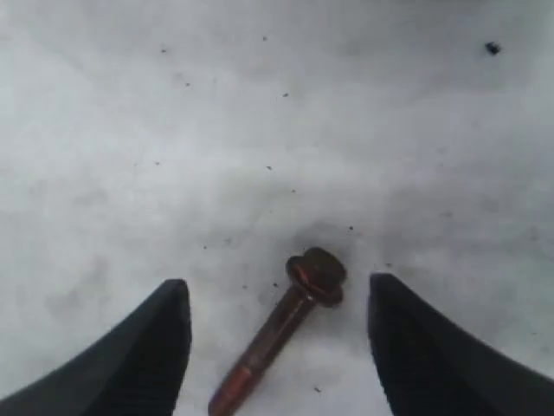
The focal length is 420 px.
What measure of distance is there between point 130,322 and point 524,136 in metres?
0.12

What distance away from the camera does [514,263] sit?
138mm

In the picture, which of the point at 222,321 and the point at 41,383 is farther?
the point at 222,321

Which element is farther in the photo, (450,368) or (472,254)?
(472,254)

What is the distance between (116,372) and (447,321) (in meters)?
0.07

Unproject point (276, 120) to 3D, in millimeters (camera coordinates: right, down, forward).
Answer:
(0, -22, 135)

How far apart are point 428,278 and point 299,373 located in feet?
0.19

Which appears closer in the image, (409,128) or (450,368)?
(450,368)

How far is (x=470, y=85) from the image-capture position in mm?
128

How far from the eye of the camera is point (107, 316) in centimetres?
15.5

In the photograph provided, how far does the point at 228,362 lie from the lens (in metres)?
0.15

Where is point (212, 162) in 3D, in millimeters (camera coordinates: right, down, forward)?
(-21, -9, 139)

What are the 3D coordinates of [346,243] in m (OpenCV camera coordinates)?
(0.023, 0.018, 0.141)

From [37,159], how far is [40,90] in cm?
2.3

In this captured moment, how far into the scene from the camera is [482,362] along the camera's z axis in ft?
0.24

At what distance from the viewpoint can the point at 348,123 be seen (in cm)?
13.3

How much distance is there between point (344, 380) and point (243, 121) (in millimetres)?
98

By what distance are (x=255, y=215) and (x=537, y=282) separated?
94mm

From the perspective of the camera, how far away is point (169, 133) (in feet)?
0.46

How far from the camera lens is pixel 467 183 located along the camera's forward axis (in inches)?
5.28

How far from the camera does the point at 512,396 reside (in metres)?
0.06
